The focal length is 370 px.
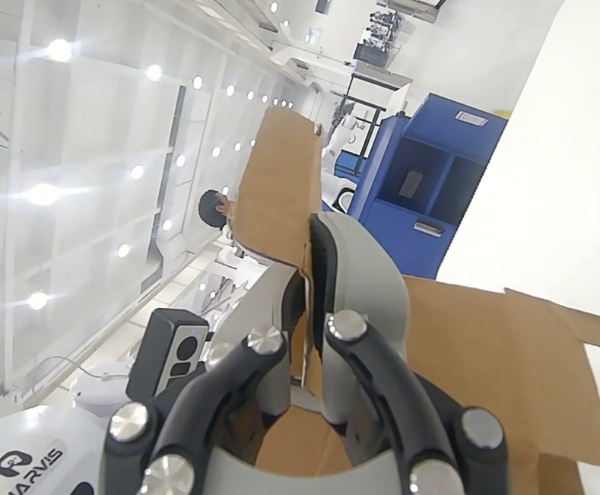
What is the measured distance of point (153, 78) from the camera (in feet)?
16.890

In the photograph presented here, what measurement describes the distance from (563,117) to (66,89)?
482.2 centimetres

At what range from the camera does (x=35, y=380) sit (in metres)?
4.595

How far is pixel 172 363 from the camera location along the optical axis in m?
0.249

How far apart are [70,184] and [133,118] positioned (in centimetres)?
133.1

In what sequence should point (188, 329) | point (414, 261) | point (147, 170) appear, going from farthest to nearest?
point (147, 170)
point (414, 261)
point (188, 329)

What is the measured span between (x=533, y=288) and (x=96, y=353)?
600.6 cm

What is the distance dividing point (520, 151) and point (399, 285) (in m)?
0.637

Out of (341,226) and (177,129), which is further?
(177,129)

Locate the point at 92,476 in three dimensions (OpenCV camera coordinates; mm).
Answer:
(-225, 252, 392)

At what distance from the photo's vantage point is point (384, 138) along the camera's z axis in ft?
4.912

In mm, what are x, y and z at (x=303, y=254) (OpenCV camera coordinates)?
(3, 2, 114)

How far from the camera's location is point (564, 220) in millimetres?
444

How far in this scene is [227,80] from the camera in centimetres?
694.6

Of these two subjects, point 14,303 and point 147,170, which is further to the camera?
point 147,170

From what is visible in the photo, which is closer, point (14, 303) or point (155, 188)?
point (14, 303)

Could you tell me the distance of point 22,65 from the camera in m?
3.417

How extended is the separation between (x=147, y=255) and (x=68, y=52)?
3306 millimetres

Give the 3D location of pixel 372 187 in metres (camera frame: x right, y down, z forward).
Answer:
(0.310, -0.242, 1.427)

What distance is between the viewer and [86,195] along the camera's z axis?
4.611 m

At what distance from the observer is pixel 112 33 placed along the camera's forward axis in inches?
168.90

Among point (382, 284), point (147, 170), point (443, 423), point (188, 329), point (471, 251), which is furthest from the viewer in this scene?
point (147, 170)

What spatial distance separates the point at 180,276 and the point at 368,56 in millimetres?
5228
